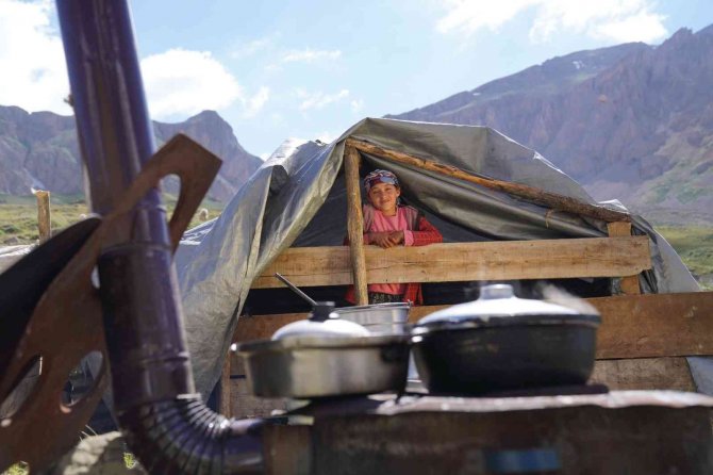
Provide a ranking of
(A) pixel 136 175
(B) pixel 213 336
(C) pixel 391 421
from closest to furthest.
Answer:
(C) pixel 391 421, (A) pixel 136 175, (B) pixel 213 336

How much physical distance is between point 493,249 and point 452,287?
129 centimetres

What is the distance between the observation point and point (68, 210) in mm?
74312

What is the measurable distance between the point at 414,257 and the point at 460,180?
2.95 ft

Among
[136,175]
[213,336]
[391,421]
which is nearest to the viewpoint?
[391,421]

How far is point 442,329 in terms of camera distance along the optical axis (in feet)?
8.19

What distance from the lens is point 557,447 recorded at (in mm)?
2244

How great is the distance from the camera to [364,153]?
6871 millimetres

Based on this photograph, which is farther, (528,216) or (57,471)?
(528,216)

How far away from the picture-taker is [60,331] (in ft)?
9.21

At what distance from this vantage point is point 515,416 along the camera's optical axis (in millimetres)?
2248

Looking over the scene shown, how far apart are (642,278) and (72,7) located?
18.0 ft

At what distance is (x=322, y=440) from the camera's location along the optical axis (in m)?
2.34

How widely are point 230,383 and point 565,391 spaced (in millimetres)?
4674

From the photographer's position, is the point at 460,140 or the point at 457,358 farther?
the point at 460,140

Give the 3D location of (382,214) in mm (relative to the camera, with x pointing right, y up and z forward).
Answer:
(248, 218, 6887)

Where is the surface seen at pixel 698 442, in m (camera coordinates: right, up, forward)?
(1.09, -0.65, 2.30)

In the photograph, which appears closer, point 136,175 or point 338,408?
point 338,408

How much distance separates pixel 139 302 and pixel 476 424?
126 cm

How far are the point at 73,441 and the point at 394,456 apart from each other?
155 centimetres

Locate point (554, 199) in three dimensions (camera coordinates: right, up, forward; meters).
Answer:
(1.82, 0.35, 6.63)

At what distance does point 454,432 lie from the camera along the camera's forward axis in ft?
7.39

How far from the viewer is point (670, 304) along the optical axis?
6.36 meters
